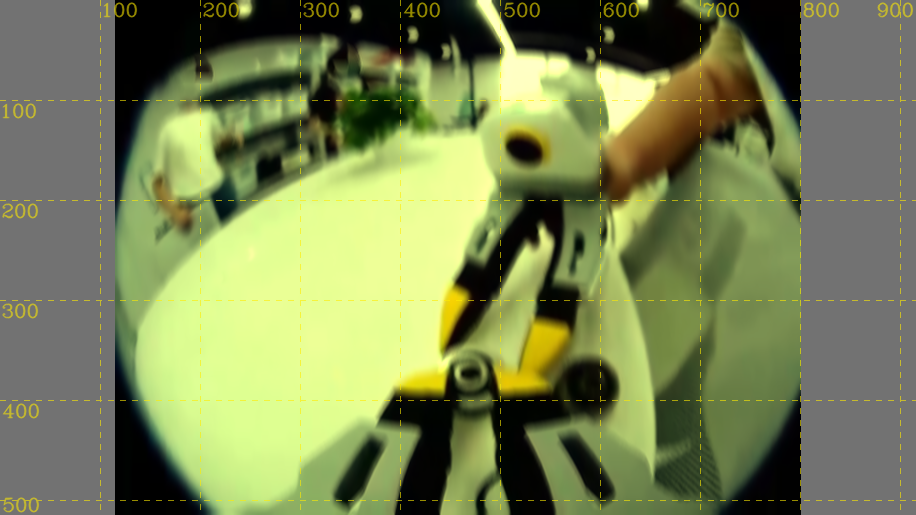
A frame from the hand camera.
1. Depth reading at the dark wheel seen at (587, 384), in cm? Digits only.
10.7
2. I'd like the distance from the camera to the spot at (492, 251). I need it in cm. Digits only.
15.1
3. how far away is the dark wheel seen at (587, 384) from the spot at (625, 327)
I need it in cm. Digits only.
8.4
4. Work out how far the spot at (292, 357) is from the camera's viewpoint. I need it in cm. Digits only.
14.1
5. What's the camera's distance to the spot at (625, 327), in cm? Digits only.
15.6
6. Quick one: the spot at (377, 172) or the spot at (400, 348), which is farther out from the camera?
spot at (377, 172)
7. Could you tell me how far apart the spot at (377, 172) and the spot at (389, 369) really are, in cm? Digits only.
62.2
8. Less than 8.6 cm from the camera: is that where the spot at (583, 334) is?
No.
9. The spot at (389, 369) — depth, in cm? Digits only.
14.2
